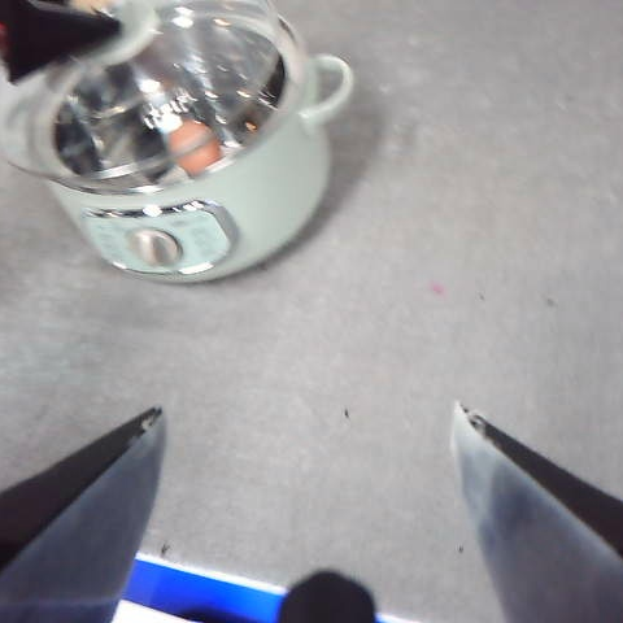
1. How far ahead of your fingertips is the knob, counting only the way the gripper faces? Round it.
33 centimetres.
2. What side-to-side motion aligns the claw with the knob? Round it.
Left: 13 centimetres.
